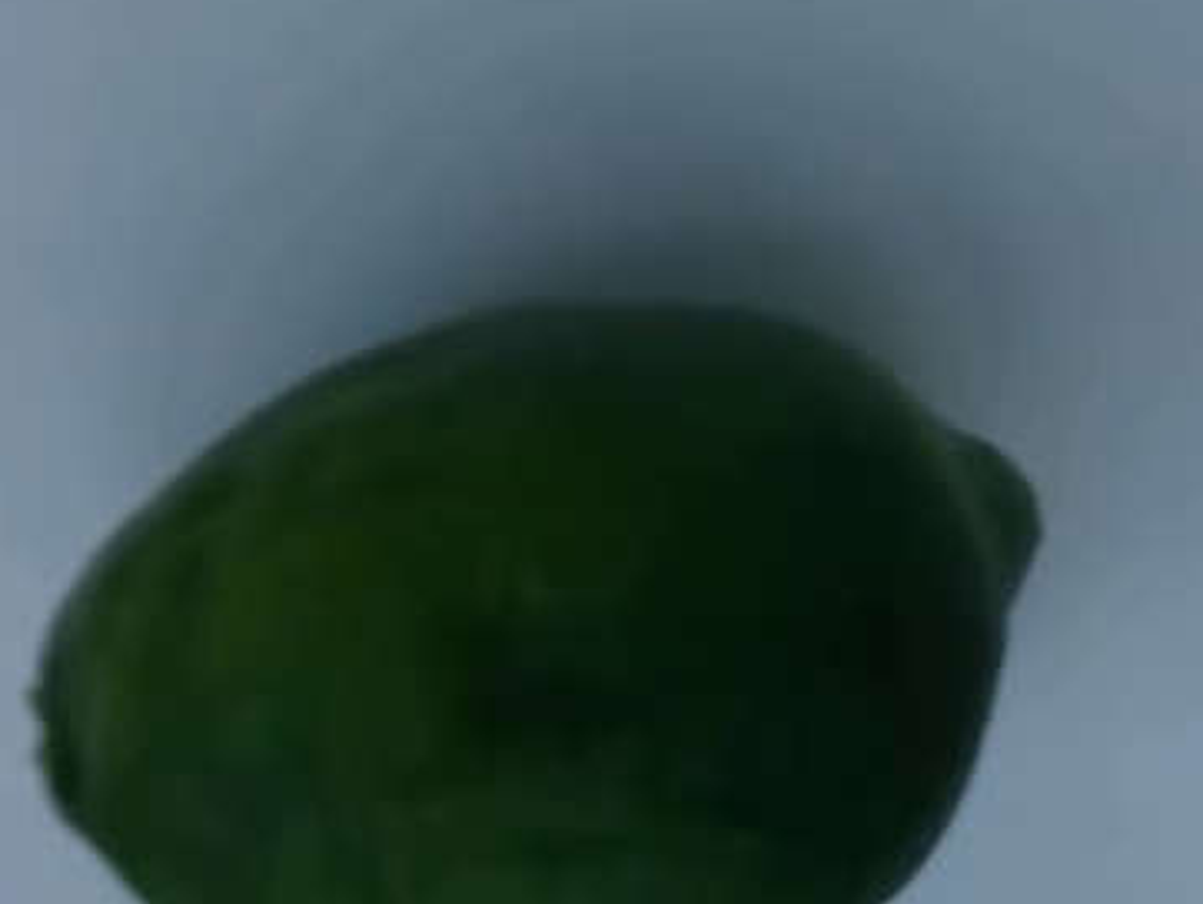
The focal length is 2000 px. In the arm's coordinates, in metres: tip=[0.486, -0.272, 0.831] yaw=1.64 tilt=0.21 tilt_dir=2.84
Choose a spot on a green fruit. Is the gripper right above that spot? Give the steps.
Green fruit: at (533, 666)
Spot straight below the gripper: (689, 582)
Offset right in the picture ≈ -0.013 m
Offset up in the picture ≈ -0.005 m
Picture right, in the arm's axes = (cos(yaw), sin(yaw)) = (cos(1.64), sin(1.64)) = (-0.069, 0.998)
Picture up, in the arm's axes = (-sin(yaw), cos(yaw)) = (-0.998, -0.069)
Move = offset right × picture right + offset up × picture up = -0.013 × (-0.069, 0.998) + (-0.005) × (-0.998, -0.069) = (0.006, -0.013) m
Goal = tip + move = (0.486, -0.272) + (0.006, -0.013) = (0.492, -0.285) m
Length of the move = √(0.006² + (-0.013)²) = 0.014 m
Lined up (within 0.02 m)? 0.014 < 0.02, so yes
